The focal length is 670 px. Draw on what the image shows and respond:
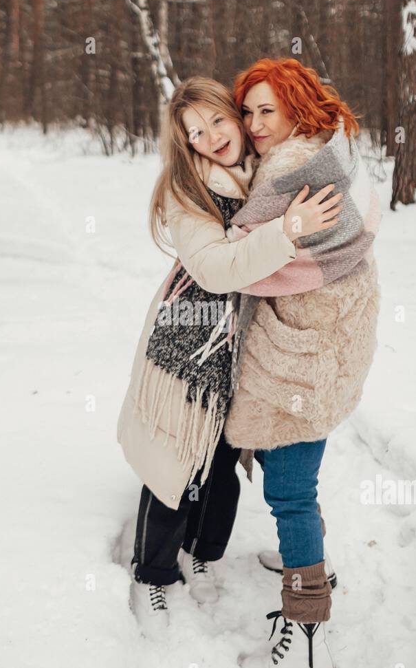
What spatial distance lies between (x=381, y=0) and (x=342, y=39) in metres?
3.06

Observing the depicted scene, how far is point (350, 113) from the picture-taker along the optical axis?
179 centimetres

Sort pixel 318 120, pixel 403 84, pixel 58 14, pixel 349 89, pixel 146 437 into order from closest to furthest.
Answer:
1. pixel 318 120
2. pixel 146 437
3. pixel 403 84
4. pixel 349 89
5. pixel 58 14

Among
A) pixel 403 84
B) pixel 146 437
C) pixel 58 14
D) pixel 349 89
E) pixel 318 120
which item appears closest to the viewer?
pixel 318 120

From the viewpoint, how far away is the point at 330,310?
1.76m

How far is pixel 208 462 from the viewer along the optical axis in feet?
6.44

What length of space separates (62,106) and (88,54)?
18.3 ft

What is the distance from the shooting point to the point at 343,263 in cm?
171

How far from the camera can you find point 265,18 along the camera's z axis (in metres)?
11.3

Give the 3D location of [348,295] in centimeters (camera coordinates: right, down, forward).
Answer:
(37, -10, 176)

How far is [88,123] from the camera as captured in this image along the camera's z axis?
58.8 ft

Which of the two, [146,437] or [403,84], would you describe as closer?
[146,437]

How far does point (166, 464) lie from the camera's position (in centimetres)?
198

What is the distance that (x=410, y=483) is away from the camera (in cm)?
265

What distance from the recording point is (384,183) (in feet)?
26.8

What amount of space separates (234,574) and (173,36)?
1369cm

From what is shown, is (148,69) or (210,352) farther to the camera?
(148,69)

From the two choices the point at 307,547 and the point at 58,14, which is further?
the point at 58,14

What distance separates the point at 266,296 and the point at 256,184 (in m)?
0.29

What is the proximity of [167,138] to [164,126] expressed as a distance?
6 cm

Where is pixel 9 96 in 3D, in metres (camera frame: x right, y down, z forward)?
(-6.83, -8.15, 23.14)

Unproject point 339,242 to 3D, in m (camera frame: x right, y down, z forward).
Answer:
(0.33, -0.23, 1.68)

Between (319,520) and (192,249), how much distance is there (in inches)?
35.1
